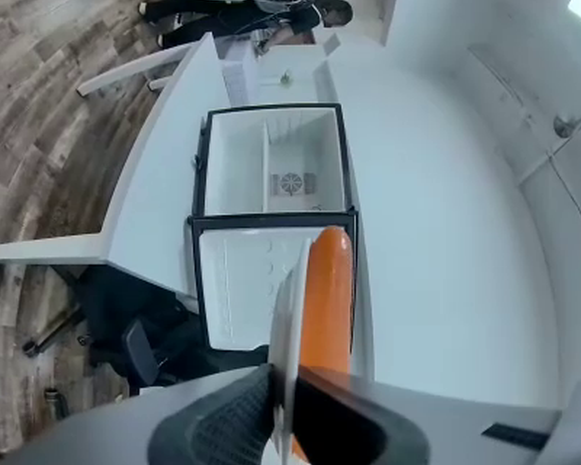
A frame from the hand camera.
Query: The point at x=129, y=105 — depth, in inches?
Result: I'd estimate 44.7 in.
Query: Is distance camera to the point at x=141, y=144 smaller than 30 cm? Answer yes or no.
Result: No.
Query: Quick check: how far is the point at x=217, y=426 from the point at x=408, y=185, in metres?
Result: About 1.490 m apart.
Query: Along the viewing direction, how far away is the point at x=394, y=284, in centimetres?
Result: It's roughly 98.1 cm from the lens.
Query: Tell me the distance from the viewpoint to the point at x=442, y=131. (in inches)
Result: It's roughly 69.4 in from the lens.
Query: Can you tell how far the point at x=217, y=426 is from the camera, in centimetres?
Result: Roughly 5.4 cm.
